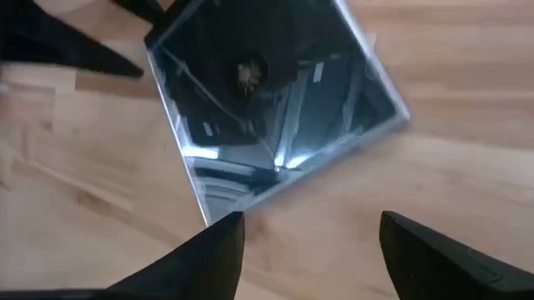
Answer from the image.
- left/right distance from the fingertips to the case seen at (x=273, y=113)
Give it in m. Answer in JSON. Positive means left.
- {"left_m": 0.018}
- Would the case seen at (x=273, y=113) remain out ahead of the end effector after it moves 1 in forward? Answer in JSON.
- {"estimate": true}
